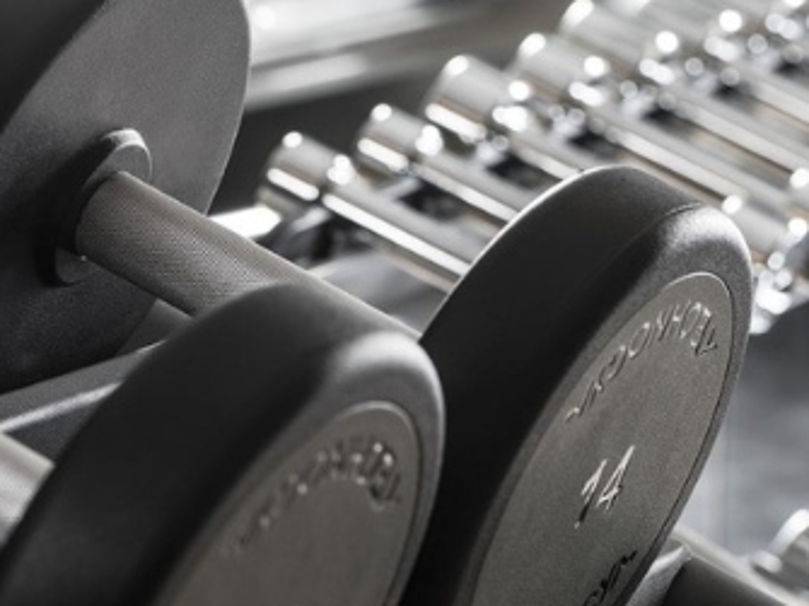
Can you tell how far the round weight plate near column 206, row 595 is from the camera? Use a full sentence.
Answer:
From the lens, the round weight plate near column 206, row 595 is about 86.6 cm away.
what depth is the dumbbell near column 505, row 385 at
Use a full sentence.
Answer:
The distance between the lens and the dumbbell near column 505, row 385 is 93.3 cm.
